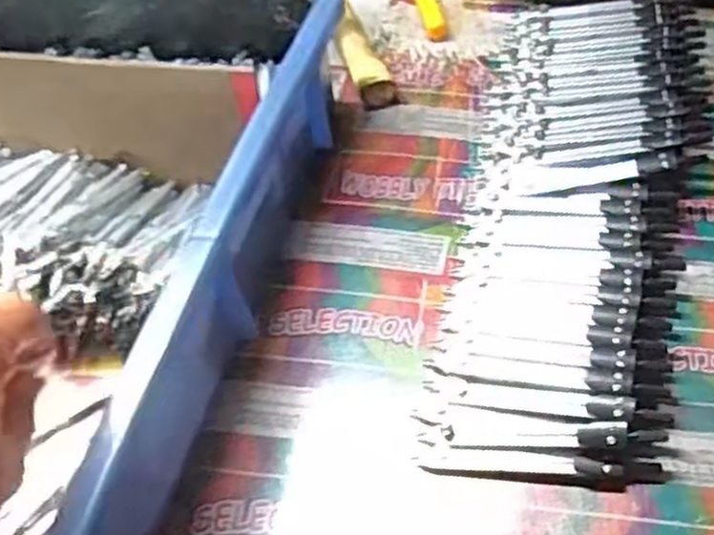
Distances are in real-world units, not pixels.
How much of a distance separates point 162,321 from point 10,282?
4.48 inches

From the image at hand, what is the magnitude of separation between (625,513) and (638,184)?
199 mm

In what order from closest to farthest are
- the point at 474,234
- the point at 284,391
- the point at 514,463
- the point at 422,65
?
the point at 514,463
the point at 284,391
the point at 474,234
the point at 422,65

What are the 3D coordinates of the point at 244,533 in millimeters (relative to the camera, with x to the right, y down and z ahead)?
(-49, 120, 342)

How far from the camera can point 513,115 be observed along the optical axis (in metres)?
0.495

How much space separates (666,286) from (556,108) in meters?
0.154

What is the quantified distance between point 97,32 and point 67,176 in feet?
0.470

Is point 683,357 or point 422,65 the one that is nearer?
point 683,357

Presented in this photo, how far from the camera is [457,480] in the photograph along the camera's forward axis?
0.340 meters

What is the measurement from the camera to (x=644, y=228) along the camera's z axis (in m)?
0.402

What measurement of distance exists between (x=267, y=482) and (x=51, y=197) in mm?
196

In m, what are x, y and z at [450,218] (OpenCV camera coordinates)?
(0.056, -0.028, 0.450)

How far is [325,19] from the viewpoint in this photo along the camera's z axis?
0.467m

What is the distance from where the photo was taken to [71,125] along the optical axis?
1.588 feet

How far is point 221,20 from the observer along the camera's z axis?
1.730 feet

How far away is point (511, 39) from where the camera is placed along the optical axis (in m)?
0.561

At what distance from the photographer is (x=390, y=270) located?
436 millimetres

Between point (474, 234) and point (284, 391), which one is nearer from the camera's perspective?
point (284, 391)

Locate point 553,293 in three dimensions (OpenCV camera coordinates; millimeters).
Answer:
(104, 13, 391)

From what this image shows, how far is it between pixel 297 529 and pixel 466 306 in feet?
0.467

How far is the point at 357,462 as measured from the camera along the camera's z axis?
0.357 meters

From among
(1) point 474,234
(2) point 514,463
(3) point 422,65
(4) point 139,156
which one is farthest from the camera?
(3) point 422,65
